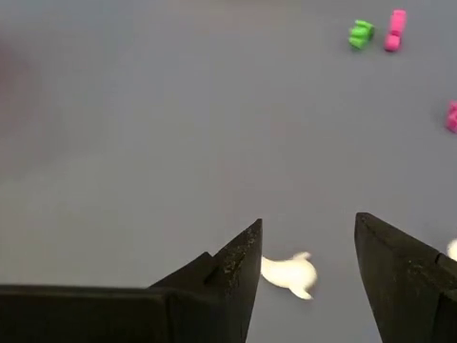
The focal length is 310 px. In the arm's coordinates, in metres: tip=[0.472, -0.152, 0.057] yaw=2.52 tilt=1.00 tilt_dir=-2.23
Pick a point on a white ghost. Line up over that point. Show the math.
White ghost: pixel (290, 274)
Going straight down, the gripper lands at: (290, 275)
Gap right in the image ≈ 0.001 m
Gap up in the image ≈ 0.001 m
Image right, in the arm's axes = (cos(yaw), sin(yaw)) = (cos(2.52), sin(2.52)) = (-0.813, 0.582)
Image up, in the arm's axes = (-sin(yaw), cos(yaw)) = (-0.582, -0.813)
Move = gap right × image right + gap up × image up = 0.001 × (-0.813, 0.582) + 0.001 × (-0.582, -0.813) = (-0.001, 0.000) m
New position = tip + move = (0.472, -0.152) + (-0.001, 0.000) = (0.471, -0.152) m
Distance to move = √((-0.001)² + 0.000²) = 0.001 m
Lined up already (within 0.02 m)? 0.001 < 0.02, so yes
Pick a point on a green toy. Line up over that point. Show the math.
Green toy: pixel (362, 31)
Going straight down, the gripper lands at: (290, 275)
Gap right in the image ≈ 0.066 m
Gap up in the image ≈ 0.198 m
Image right, in the arm's axes = (cos(yaw), sin(yaw)) = (cos(2.52), sin(2.52)) = (-0.813, 0.582)
Image up, in the arm's axes = (-sin(yaw), cos(yaw)) = (-0.582, -0.813)
Move = gap right × image right + gap up × image up = 0.066 × (-0.813, 0.582) + 0.198 × (-0.582, -0.813) = (-0.169, -0.123) m
New position = tip + move = (0.472, -0.152) + (-0.169, -0.123) = (0.303, -0.275) m
Distance to move = √((-0.169)² + (-0.123)²) = 0.209 m
Lined up already (within 0.02 m)? 0.209 ≥ 0.02, so no
